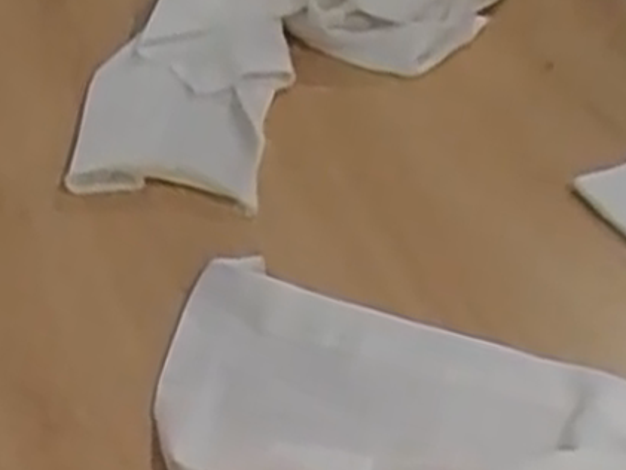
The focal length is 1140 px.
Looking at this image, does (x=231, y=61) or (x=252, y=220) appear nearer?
(x=252, y=220)

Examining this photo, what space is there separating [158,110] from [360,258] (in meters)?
0.16

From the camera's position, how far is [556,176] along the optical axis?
64.3 cm

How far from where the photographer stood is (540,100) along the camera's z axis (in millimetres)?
690

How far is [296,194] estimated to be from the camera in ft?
2.09

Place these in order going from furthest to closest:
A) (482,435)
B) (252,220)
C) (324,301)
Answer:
(252,220), (324,301), (482,435)

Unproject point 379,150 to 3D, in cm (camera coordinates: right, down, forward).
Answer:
(3.9, -4.9, 66.4)

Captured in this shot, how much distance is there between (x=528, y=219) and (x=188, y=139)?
7.65 inches

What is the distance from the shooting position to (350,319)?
551 millimetres

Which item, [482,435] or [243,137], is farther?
[243,137]

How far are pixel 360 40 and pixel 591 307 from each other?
0.786 ft

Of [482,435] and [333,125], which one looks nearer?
[482,435]

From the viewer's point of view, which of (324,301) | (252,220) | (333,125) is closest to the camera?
(324,301)

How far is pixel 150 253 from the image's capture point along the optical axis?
0.59m

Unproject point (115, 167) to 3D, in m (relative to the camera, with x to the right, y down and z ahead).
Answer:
(-0.108, -0.037, 0.619)

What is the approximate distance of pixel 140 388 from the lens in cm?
52.3

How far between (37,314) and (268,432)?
0.14m

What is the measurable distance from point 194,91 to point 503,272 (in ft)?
0.71

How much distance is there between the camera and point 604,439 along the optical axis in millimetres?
508

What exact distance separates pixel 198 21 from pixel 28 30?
0.12 meters

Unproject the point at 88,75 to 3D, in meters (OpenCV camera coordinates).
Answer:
(-0.135, -0.096, 0.682)

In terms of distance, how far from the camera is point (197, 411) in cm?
50.8

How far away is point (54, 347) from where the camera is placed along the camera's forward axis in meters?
0.54
